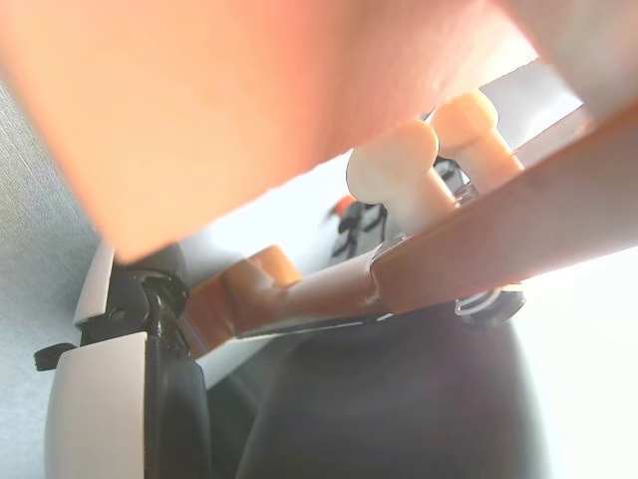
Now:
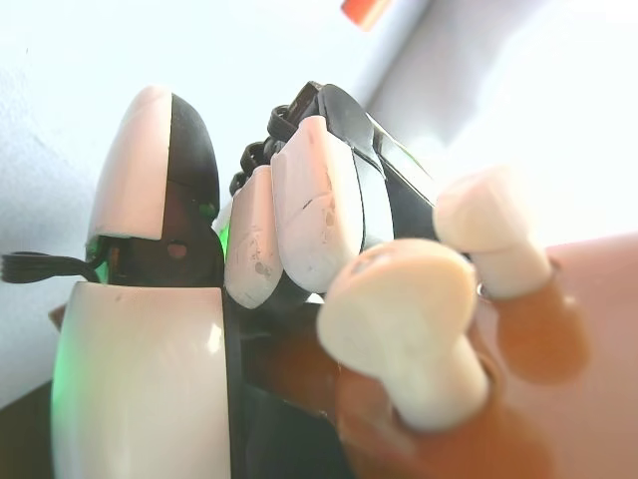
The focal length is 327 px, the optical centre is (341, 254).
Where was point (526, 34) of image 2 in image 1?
[546, 110]
